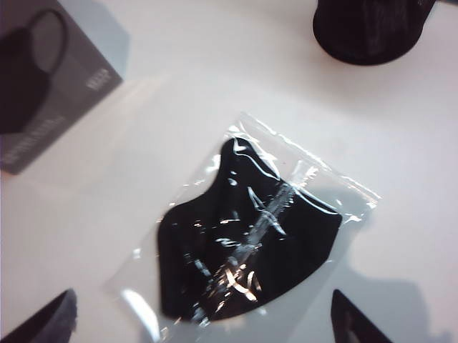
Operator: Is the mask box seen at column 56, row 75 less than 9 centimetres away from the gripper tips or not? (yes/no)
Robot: no
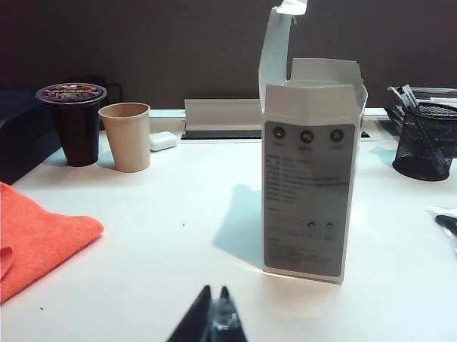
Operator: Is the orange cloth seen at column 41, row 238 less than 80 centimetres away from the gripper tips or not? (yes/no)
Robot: yes
